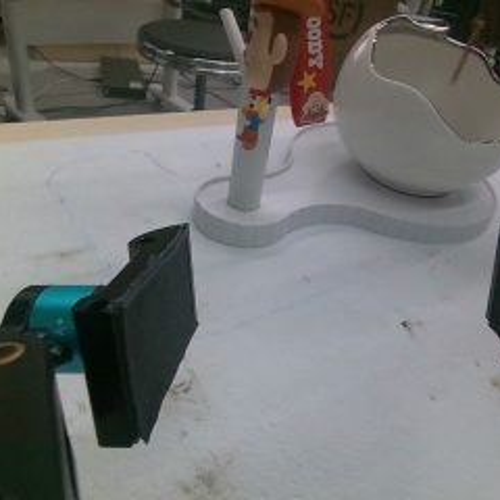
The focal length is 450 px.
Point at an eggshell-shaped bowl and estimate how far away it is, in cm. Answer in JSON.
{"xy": [430, 111], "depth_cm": 26.8}
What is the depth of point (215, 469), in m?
0.155
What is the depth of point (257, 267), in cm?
24.7
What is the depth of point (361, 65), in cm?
28.9
